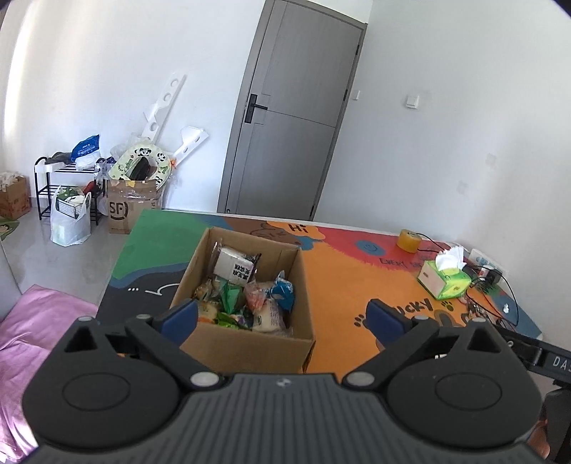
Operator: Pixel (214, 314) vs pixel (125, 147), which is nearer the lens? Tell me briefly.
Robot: I'd say pixel (214, 314).
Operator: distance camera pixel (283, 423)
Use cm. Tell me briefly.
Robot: 5cm, roughly.
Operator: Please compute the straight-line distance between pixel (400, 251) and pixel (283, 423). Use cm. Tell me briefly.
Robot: approx 79cm
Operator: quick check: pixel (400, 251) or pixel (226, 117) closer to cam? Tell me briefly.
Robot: Pixel (400, 251) is nearer.
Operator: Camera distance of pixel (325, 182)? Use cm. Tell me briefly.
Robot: Maybe 216cm.
